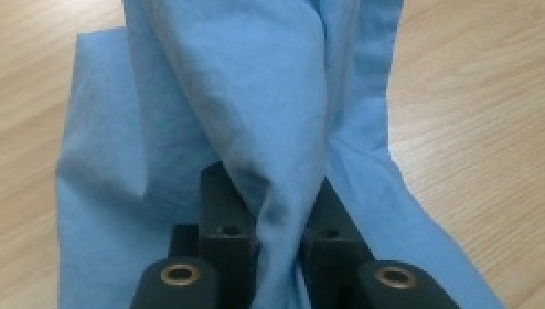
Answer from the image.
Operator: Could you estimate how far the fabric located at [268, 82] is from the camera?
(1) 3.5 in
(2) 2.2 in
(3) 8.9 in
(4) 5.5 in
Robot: 1
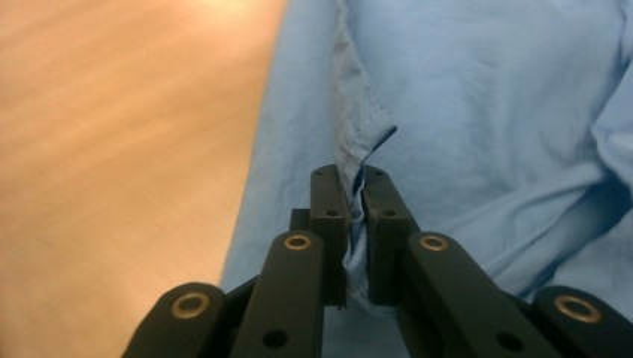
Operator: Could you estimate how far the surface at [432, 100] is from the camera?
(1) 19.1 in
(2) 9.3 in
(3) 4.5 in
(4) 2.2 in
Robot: 3
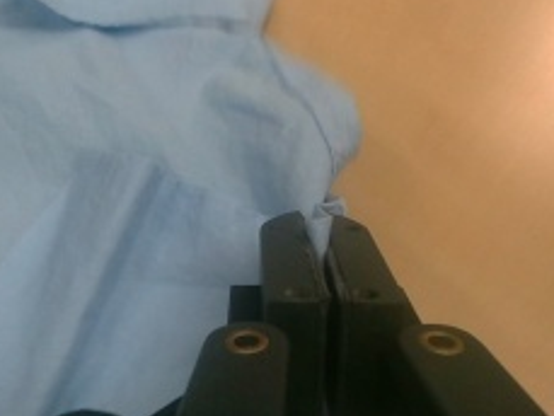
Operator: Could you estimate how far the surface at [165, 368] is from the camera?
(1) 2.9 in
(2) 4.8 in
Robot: 2
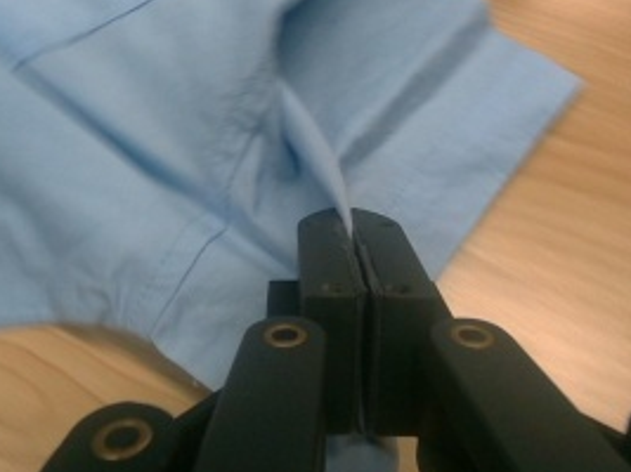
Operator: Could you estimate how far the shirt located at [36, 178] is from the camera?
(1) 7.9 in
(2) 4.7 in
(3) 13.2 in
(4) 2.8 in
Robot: 2
